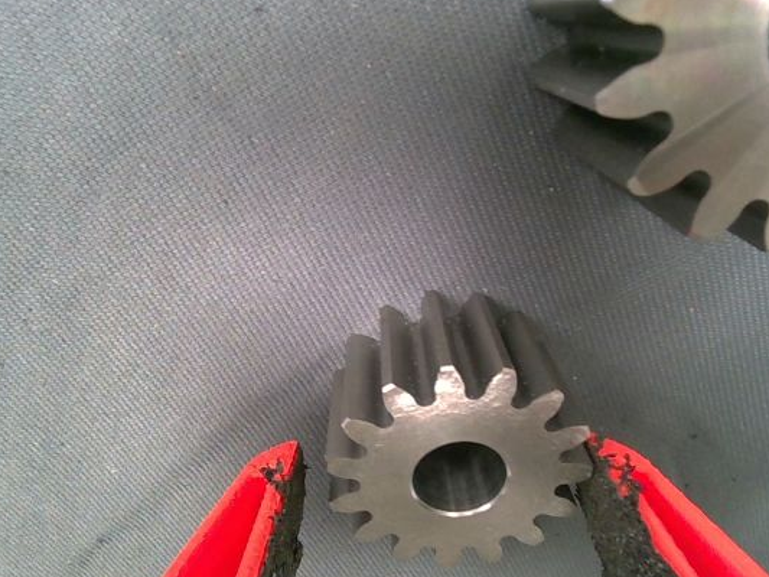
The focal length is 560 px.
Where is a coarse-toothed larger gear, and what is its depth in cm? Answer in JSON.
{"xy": [476, 485], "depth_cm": 9.0}
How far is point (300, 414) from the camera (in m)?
0.11
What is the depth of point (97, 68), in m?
0.08
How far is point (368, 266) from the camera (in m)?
0.10
